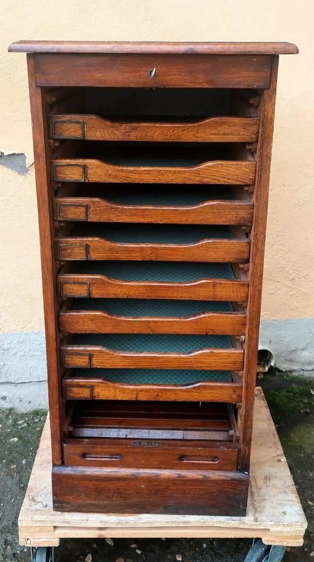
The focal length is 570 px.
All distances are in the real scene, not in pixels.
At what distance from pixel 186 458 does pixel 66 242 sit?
0.72m

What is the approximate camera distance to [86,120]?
136 centimetres

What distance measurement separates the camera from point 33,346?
256 cm

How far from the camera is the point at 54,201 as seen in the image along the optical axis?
143cm

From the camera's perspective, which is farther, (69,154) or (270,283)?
(270,283)

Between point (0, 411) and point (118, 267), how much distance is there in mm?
1272

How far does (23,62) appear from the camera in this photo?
7.11ft

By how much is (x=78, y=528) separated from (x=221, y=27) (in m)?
1.82

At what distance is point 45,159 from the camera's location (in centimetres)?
136

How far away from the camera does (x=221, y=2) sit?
214cm

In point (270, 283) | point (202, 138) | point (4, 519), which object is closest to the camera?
point (202, 138)

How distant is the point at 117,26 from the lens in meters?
2.13

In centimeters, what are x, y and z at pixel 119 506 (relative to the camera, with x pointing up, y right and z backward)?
(-66, -11, -167)

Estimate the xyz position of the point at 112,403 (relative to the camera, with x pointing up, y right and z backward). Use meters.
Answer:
(-0.40, -0.15, -1.88)

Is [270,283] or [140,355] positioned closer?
[140,355]

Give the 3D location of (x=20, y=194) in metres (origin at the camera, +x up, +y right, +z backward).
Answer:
(0.35, -0.56, -2.32)

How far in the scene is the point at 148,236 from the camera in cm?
171

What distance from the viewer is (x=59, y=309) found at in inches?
61.0

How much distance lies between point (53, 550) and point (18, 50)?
1.53 meters

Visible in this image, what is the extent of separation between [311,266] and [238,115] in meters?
1.09

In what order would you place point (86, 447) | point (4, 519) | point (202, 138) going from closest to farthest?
point (202, 138) → point (86, 447) → point (4, 519)

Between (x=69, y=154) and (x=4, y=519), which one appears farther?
(x=4, y=519)

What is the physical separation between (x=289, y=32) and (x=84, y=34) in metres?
0.79
